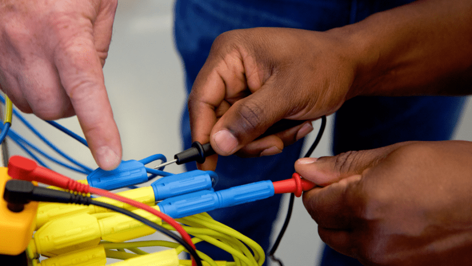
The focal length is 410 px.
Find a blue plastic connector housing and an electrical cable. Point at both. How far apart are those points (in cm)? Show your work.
Blue plastic connector housing: pixel (214, 199), depth: about 25.6 cm
Electrical cable: pixel (38, 150), depth: about 36.2 cm
Offset across the image: about 16.1 cm
Depth offset = 36.2 - 25.6 = 10.6 cm
Straight-line distance = sqrt(offset across the image^2 + depth offset^2) = sqrt(16.1^2 + 10.6^2) = 19.3 cm
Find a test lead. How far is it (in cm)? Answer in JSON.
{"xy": [191, 155], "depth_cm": 30.2}
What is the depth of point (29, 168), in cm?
20.9
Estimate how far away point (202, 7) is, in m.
0.380
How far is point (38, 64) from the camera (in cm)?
26.2
